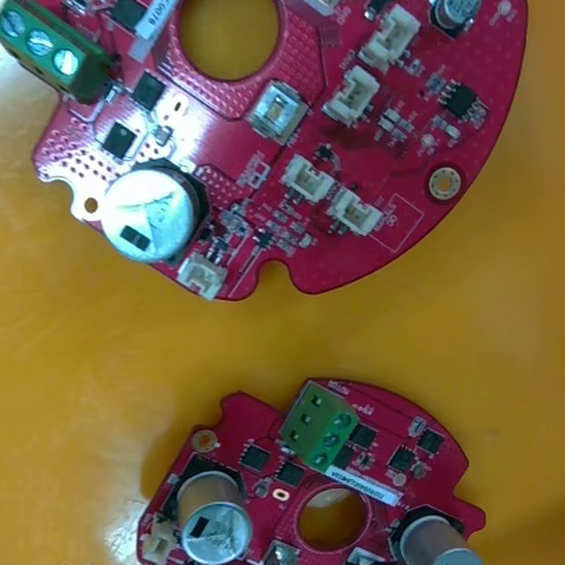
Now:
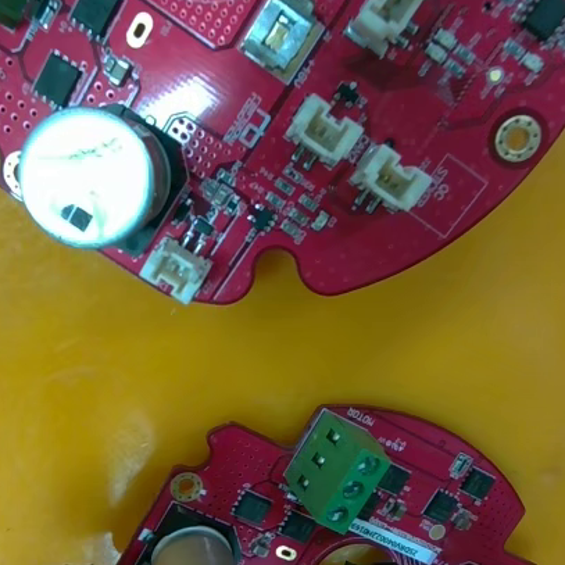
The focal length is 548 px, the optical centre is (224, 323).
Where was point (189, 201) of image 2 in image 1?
[211, 226]
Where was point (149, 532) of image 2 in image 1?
[175, 476]
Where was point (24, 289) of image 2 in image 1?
[84, 289]
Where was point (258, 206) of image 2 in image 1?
[261, 230]
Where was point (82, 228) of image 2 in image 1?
[143, 248]
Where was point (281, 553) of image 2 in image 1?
[277, 494]
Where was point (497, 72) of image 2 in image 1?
[429, 138]
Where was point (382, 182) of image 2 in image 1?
[348, 215]
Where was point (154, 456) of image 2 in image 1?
[179, 418]
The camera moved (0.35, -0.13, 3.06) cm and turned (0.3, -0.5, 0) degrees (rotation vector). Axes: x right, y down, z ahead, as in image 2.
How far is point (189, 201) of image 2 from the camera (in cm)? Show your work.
Same point in image 1: (211, 226)
Lens distortion: small
With the camera's turn undone = (211, 226) rotated by (-0.3, 0.5, 0) degrees = (216, 229)
Shift in y = 229 - 201 = 28 px
Pixels from centre = 229 - 323 = -94 px
Depth = (focal length * move down - pixels from centre * move ahead) / shift = (548 * (-0.13) - (-94) * 3.06) / 28 = (-71.24 - (-287.64)) / 28 = 216.4 / 28 = 7.7 cm
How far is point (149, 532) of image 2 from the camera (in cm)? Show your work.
Same point in image 1: (175, 476)
Lens distortion: small
With the camera's turn undone = (175, 476) rotated by (-0.3, 0.5, 0) degrees = (180, 479)
Shift in y = 479 - 532 = -53 px
Pixels from centre = 479 - 323 = 156 px
Depth = (focal length * move down - pixels from centre * move ahead) / shift = (548 * (-0.13) - 156 * 3.06) / (-53) = (-71.24 - 477.36) / (-53) = -548.6 / (-53) = 10.4 cm
